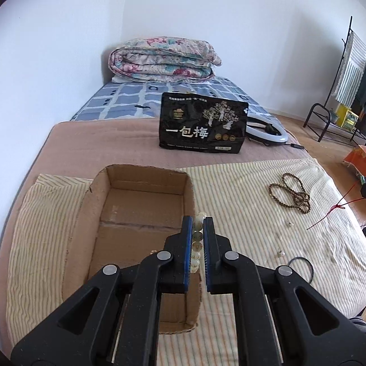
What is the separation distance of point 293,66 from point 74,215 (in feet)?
7.19

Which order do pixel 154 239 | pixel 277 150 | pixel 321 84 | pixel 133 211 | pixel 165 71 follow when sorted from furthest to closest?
pixel 321 84, pixel 165 71, pixel 277 150, pixel 133 211, pixel 154 239

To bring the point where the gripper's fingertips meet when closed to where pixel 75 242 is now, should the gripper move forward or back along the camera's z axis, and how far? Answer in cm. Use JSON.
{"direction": "forward", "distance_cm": 7.2}

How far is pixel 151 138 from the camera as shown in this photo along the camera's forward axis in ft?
1.62

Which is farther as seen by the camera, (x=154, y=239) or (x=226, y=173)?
(x=226, y=173)

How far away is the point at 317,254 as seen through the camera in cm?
27.2

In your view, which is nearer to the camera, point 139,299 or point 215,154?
point 139,299

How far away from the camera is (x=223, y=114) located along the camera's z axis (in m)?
0.42

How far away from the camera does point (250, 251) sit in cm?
27.9

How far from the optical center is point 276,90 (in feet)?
5.07

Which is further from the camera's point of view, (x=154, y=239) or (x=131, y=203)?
(x=131, y=203)

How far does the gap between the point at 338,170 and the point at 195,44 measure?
159.6 cm

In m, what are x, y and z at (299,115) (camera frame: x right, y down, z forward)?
(1.502, -0.877, 1.770)

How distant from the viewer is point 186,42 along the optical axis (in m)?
0.83

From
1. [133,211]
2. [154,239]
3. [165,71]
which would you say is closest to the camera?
[154,239]

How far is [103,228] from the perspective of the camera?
0.28 metres

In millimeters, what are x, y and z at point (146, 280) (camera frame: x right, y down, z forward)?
(-16, 40, 62)

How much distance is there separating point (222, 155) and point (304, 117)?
7.090 feet

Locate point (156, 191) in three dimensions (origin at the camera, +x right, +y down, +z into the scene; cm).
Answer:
(-5.2, 1.7, 34.3)

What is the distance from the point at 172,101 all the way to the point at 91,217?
32.0cm

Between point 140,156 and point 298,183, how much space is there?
43.9 cm

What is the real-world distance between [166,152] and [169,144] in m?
0.02

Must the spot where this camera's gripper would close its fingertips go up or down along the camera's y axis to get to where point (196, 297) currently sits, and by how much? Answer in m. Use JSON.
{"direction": "down", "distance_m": 0.112}

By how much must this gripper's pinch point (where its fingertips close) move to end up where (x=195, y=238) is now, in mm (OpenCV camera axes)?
(-1, 9, -11)

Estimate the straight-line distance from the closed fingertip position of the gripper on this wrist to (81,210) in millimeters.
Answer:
197

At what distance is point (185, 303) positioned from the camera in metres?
0.21

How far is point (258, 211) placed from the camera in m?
0.34
